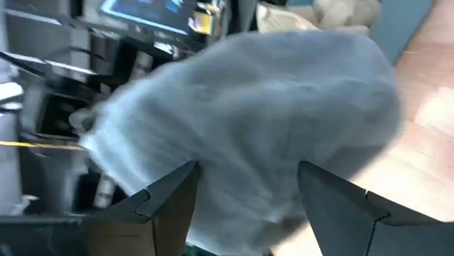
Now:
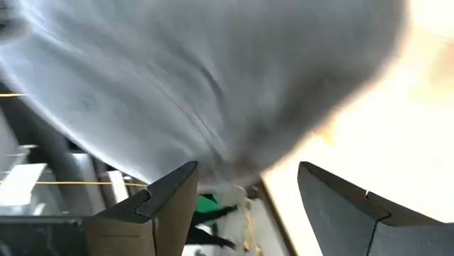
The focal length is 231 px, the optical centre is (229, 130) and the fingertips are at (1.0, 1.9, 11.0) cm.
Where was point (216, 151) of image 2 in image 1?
[264, 219]
